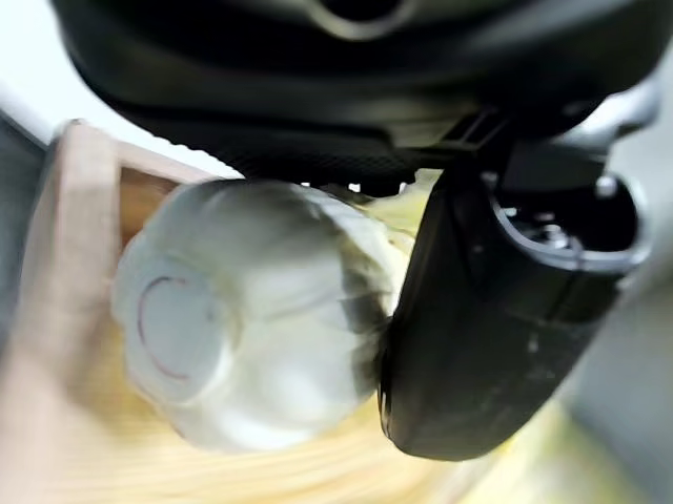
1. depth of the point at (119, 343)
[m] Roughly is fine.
Roughly 0.09 meters from the viewpoint.
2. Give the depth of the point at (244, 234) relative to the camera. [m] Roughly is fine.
Depth: 0.07 meters.
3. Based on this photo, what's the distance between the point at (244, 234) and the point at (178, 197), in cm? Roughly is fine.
Around 2 centimeters.
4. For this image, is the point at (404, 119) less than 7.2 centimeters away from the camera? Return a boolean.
true
